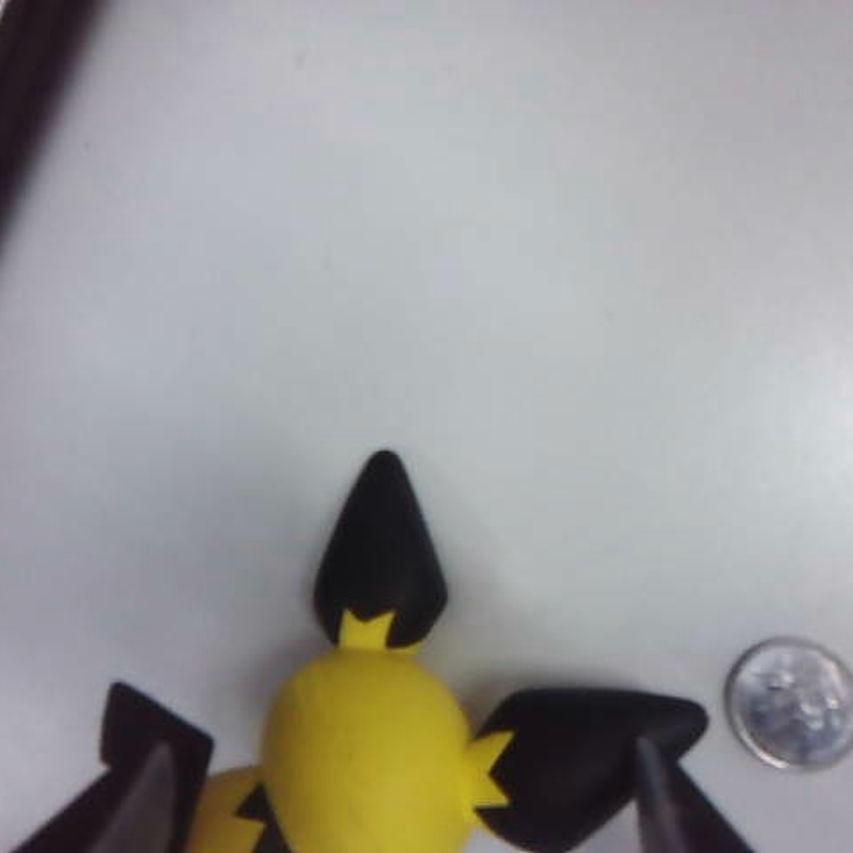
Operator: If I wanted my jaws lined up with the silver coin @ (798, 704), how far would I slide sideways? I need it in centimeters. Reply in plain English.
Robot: The left/right gap between the gripper fingers and the silver coin @ (798, 704) measures 5.5 centimeters right.
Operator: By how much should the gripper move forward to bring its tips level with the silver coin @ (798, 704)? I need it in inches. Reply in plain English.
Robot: The along-axis distance from the fingertips to the silver coin @ (798, 704) works out to 0.7 inches.
